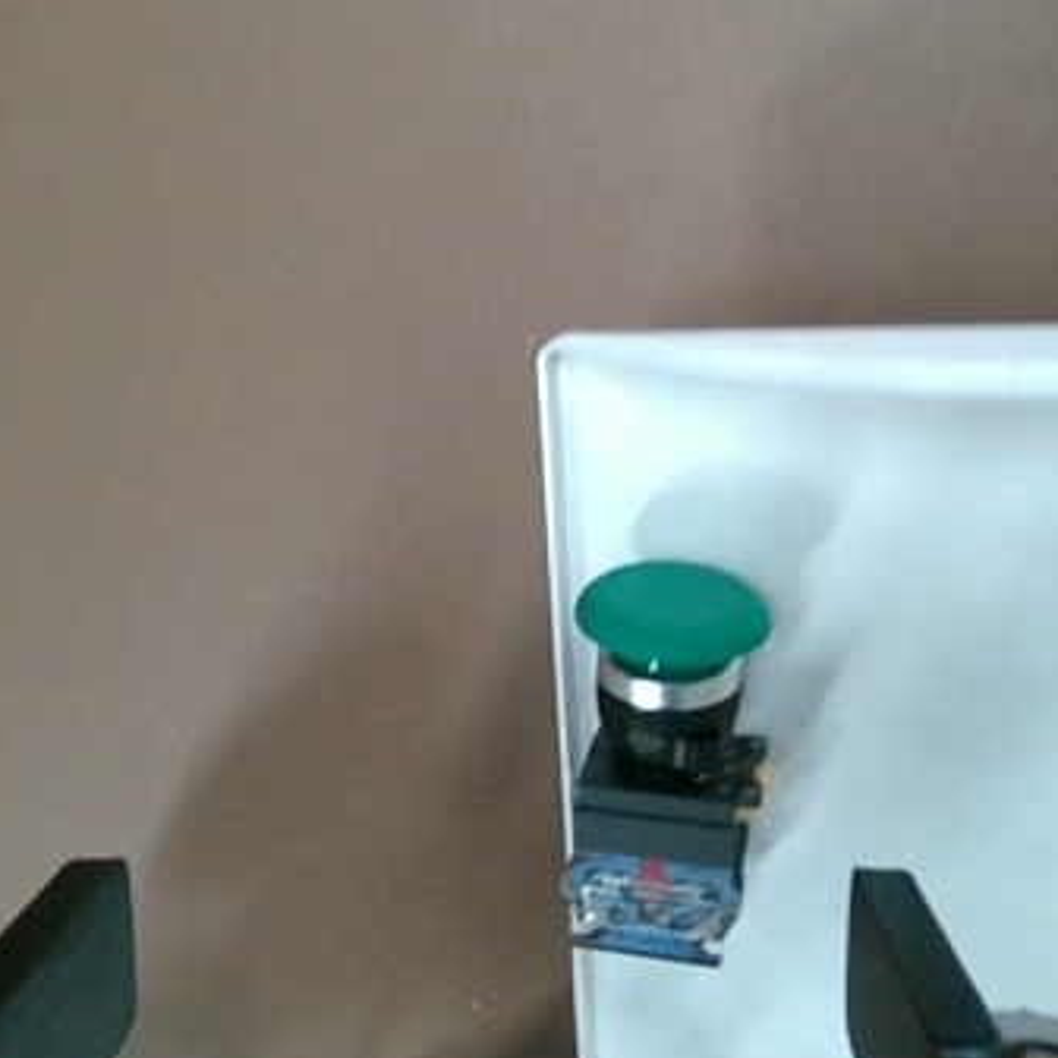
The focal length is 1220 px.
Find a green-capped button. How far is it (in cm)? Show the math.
Position in the image: (675, 621)
Edge pixels: (577, 620), (769, 620)
Size in pixels = 769 − 577 = 192 px
Real size ≈ 3.7 cm
Distance = focal length × real size / size in pixels = 1220 × 3.7 / 192 = 23.5 cm
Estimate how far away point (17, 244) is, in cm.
34.8
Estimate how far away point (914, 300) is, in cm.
30.9
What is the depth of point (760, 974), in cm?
28.3
